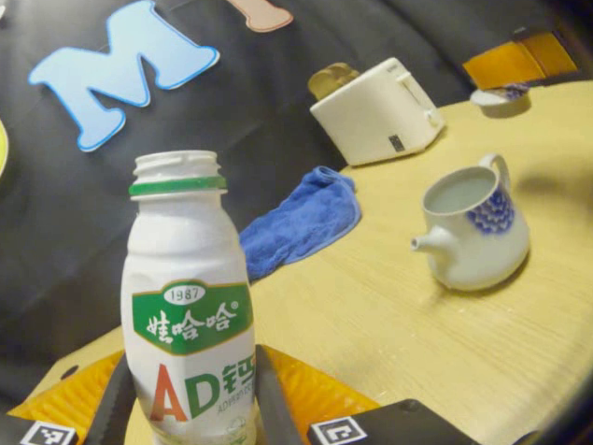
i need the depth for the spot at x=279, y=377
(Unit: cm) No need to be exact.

11

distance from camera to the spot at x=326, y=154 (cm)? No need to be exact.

60

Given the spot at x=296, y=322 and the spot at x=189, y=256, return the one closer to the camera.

spot at x=189, y=256

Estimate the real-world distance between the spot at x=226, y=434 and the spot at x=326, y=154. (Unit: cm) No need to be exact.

57

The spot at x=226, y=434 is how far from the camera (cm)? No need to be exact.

10

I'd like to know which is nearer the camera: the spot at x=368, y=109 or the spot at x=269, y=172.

spot at x=368, y=109

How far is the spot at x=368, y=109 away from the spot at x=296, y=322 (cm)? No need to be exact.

40

